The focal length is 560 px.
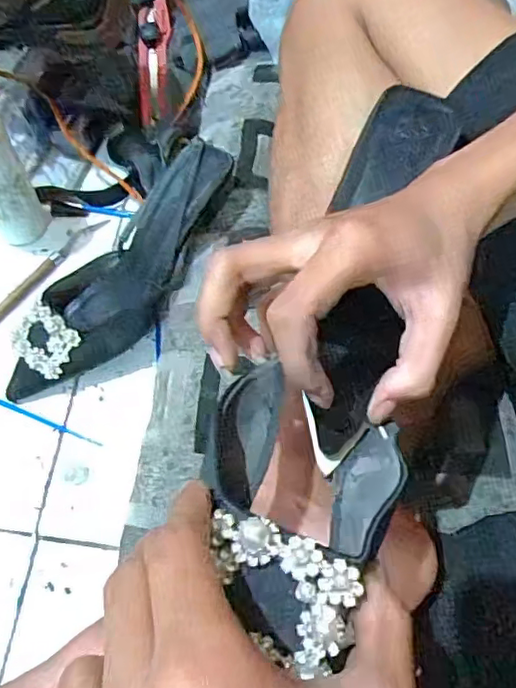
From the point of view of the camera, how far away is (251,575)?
18.0 centimetres

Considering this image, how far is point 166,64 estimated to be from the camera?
0.553 m

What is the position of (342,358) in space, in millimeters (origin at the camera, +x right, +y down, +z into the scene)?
(45, 8, 302)

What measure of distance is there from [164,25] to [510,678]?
0.608 meters

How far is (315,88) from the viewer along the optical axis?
40.0cm

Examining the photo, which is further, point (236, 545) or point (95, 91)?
point (95, 91)

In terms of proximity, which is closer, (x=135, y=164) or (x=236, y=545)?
(x=236, y=545)

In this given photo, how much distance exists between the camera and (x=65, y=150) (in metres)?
0.553

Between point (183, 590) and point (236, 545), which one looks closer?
point (183, 590)

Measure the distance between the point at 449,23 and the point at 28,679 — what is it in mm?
480

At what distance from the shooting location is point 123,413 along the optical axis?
0.453 meters

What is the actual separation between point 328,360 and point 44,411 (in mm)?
267

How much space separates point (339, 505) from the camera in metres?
0.249

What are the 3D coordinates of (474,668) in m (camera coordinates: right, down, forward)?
(0.106, 0.159, 0.278)

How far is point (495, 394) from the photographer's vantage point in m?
0.413

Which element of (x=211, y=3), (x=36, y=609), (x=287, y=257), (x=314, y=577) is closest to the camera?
(x=314, y=577)

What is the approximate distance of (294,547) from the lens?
0.183 metres

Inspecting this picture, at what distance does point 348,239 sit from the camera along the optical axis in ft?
0.779

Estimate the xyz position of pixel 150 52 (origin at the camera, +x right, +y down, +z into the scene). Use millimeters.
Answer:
(-106, -289, 554)

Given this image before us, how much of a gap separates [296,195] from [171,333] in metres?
0.143

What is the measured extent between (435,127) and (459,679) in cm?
31.0

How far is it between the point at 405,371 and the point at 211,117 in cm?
35.1

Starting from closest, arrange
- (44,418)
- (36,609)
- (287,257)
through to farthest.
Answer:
(287,257) → (36,609) → (44,418)
